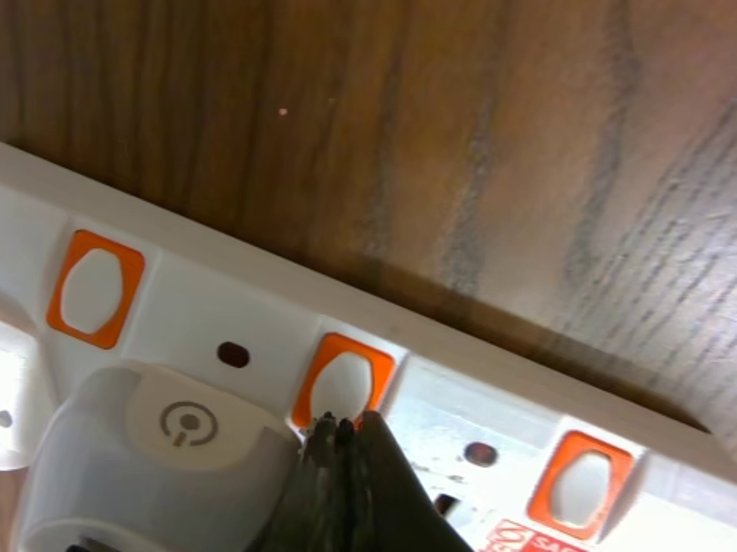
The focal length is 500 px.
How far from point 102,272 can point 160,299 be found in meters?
0.01

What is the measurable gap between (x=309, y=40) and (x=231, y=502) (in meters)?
0.08

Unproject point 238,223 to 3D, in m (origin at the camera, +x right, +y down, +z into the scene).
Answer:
(-0.029, -0.012, 0.110)

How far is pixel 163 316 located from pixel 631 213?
96 mm

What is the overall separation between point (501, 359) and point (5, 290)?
0.10 metres

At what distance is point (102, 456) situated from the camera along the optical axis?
0.07 metres

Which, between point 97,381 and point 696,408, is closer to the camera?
point 97,381

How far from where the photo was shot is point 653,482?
10.6 centimetres

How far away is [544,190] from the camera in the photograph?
0.10 m

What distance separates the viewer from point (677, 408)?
12.2 cm

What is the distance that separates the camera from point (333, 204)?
0.350 feet

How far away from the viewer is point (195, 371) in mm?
99

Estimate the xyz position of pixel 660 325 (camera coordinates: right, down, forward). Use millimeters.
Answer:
(63, 11, 113)

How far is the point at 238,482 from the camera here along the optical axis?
0.250 feet

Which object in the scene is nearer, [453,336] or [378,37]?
[378,37]

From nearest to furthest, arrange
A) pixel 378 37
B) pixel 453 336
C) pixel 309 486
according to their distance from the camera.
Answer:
1. pixel 309 486
2. pixel 378 37
3. pixel 453 336

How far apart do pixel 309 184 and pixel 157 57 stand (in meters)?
0.04

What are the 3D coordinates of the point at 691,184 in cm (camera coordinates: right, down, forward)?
(6.1, -1.7, 9.9)

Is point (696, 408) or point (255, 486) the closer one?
point (255, 486)

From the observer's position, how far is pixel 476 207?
104 mm

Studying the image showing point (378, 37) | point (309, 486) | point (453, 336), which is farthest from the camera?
point (453, 336)

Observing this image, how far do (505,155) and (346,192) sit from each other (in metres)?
0.03

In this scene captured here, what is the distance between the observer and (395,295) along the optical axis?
115mm
